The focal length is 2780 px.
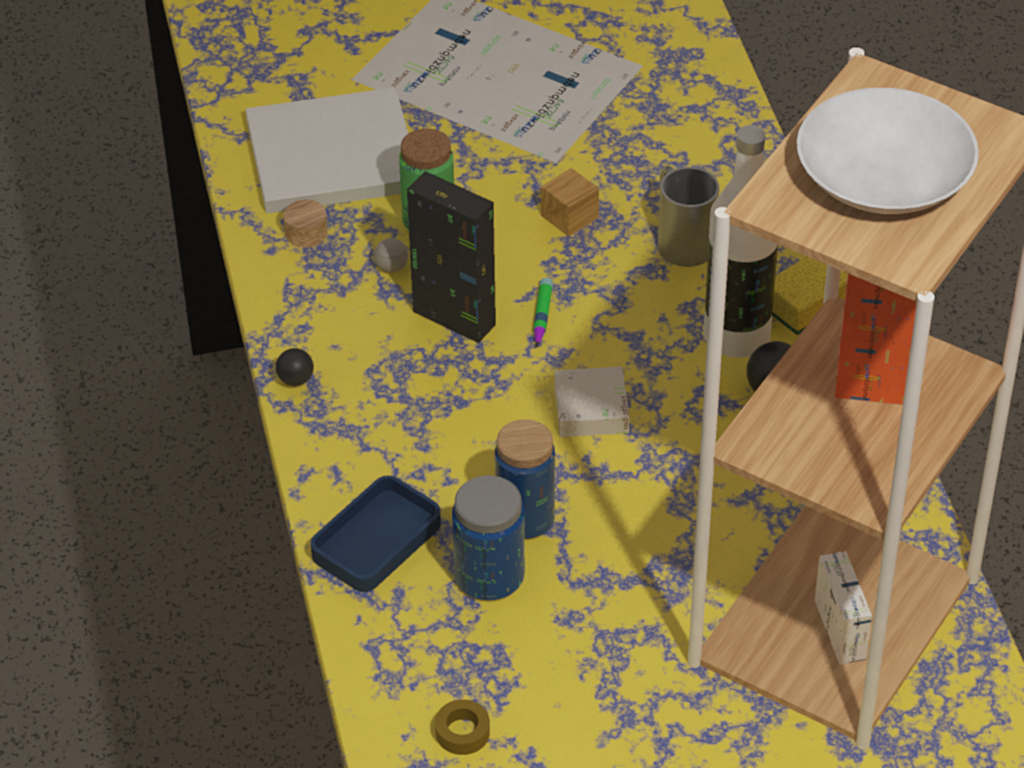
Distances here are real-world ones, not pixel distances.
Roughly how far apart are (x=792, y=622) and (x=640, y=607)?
0.158m

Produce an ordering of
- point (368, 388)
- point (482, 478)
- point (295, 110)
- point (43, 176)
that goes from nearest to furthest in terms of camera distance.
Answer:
1. point (482, 478)
2. point (368, 388)
3. point (295, 110)
4. point (43, 176)

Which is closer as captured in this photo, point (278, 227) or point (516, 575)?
point (516, 575)

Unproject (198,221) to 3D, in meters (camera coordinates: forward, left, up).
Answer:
(4.194, 0.474, 0.245)

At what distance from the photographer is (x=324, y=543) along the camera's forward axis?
2939 mm

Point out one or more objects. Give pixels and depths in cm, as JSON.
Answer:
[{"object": "bowl", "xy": [887, 150], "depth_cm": 241.8}, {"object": "ball", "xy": [294, 367], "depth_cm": 306.9}]

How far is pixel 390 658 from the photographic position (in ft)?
9.309

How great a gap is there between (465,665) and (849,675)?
1.277ft

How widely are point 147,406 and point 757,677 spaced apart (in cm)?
174.4

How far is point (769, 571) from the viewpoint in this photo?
9.509 ft

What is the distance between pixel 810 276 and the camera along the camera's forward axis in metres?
3.155

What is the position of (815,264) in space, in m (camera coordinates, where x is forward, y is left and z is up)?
(3.168, -0.346, 0.136)

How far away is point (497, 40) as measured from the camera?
3506mm

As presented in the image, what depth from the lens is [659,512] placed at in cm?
296.8

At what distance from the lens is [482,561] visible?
9.302 ft

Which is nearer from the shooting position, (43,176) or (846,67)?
(846,67)

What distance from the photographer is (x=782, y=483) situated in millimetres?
2571

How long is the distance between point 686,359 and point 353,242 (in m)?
0.428
